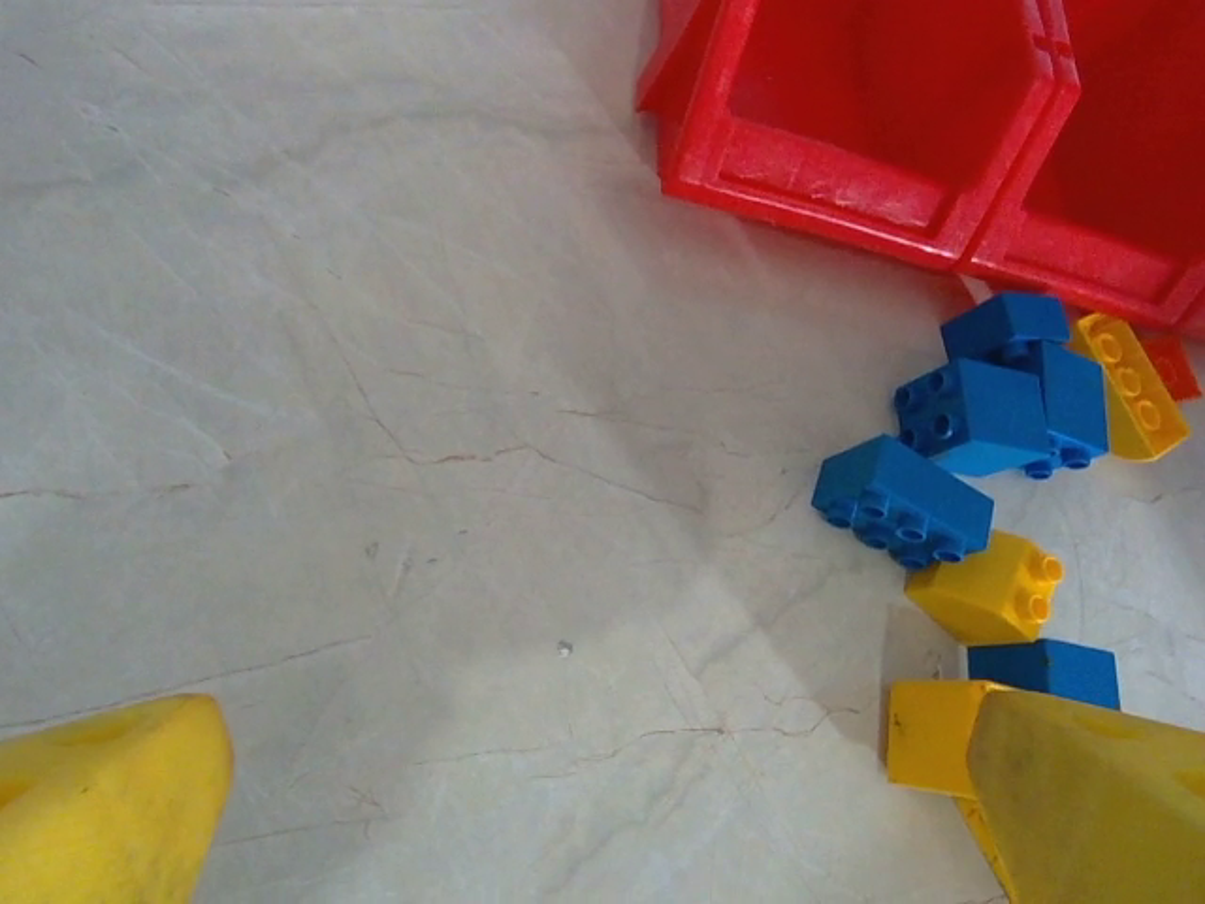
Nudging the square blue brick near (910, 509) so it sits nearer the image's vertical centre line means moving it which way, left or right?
Left
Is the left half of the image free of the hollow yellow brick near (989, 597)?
Yes
